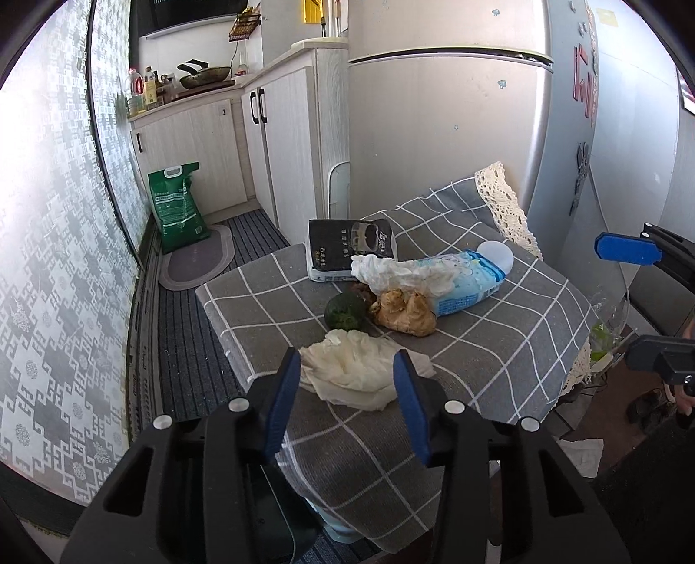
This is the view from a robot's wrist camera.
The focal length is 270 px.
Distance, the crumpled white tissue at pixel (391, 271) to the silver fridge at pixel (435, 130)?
26.4 centimeters.
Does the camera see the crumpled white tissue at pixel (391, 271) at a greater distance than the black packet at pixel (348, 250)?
No.
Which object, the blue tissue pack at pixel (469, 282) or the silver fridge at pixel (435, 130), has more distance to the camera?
The silver fridge.
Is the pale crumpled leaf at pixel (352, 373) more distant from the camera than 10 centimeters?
Yes.
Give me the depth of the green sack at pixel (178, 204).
106.0 centimeters.
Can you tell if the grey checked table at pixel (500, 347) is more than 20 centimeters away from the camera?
No.
